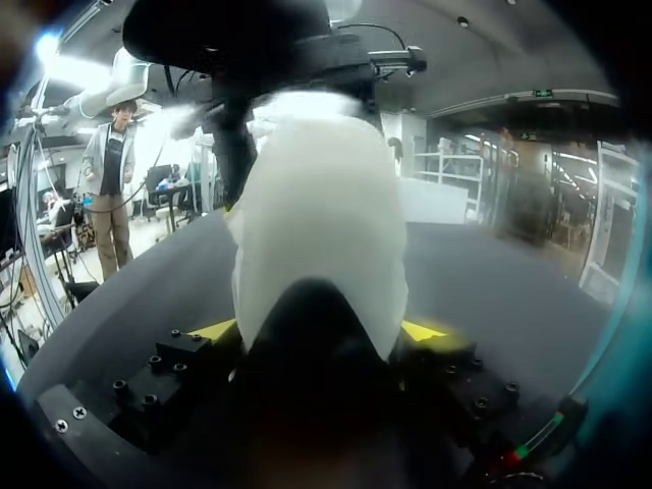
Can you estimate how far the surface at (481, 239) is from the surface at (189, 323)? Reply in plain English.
The surface at (189, 323) and the surface at (481, 239) are 49.7 cm apart.
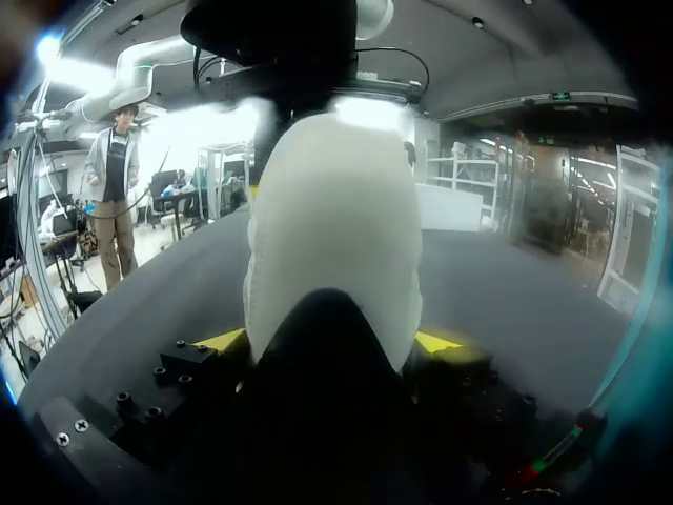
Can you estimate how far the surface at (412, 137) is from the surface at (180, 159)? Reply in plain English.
The surface at (180, 159) and the surface at (412, 137) are 494.2 cm apart.
